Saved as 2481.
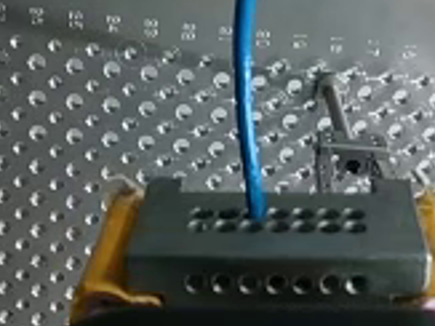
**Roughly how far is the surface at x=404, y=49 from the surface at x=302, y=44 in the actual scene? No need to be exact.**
6 centimeters.

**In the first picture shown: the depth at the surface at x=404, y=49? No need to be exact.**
45 centimeters.

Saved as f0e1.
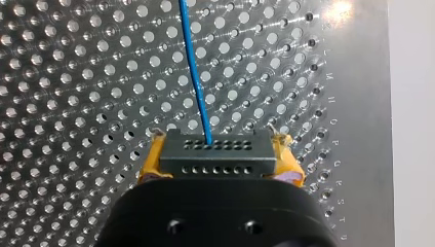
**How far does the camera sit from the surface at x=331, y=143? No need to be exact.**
30 centimeters.

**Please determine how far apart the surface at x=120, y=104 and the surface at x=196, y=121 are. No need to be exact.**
7 centimeters.

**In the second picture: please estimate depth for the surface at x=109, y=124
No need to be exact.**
28 centimeters.

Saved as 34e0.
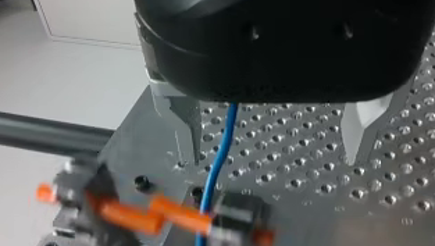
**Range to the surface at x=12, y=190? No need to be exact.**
123 centimeters.

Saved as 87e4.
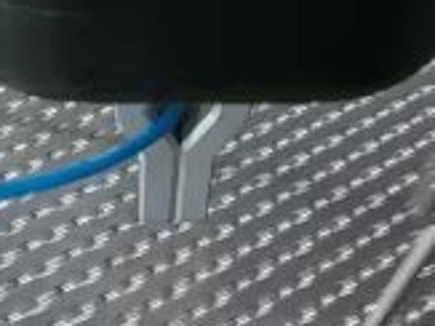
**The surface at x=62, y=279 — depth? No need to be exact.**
36 centimeters.

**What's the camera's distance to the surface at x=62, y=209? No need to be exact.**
39 centimeters.

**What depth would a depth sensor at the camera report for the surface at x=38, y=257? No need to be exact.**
37 centimeters.

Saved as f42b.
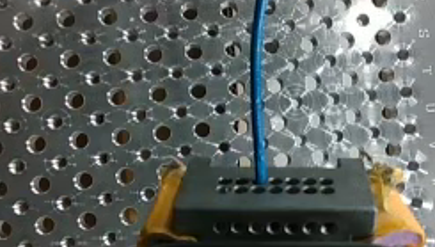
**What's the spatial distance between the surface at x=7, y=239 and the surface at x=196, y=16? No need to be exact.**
15 centimeters.

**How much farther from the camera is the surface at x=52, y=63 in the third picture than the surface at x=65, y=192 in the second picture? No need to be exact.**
137 centimeters.

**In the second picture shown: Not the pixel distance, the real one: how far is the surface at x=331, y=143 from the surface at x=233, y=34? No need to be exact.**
14 centimeters.

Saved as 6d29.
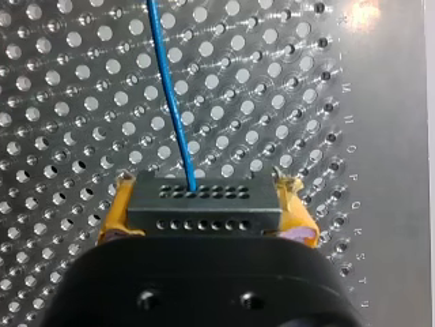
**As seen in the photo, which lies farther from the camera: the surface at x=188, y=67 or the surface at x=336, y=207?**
The surface at x=336, y=207.

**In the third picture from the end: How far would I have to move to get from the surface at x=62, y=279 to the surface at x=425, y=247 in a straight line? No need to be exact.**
16 centimeters.

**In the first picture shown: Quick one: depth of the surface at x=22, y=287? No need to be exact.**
52 centimeters.

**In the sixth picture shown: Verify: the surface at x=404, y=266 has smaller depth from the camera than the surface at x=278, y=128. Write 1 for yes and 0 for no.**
0

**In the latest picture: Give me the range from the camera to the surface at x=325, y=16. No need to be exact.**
26 centimeters.

